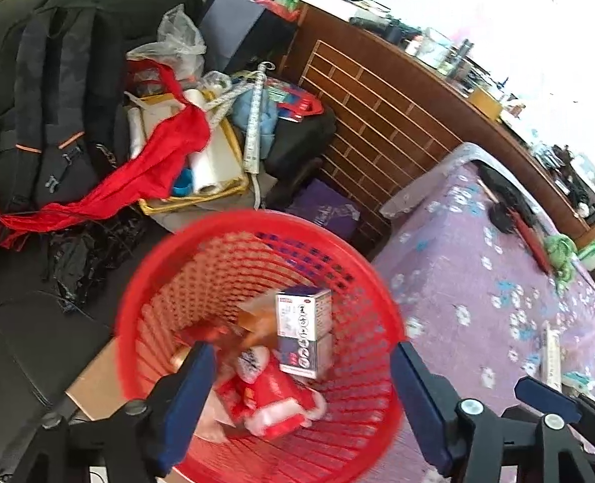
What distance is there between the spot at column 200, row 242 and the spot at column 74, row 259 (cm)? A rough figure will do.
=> 41 cm.
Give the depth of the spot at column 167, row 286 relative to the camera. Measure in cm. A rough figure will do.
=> 20 cm.
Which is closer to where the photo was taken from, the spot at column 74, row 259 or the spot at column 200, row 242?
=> The spot at column 200, row 242.
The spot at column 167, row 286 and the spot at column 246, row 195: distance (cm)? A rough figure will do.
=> 50 cm.
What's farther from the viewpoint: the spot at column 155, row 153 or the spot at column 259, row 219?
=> The spot at column 155, row 153.
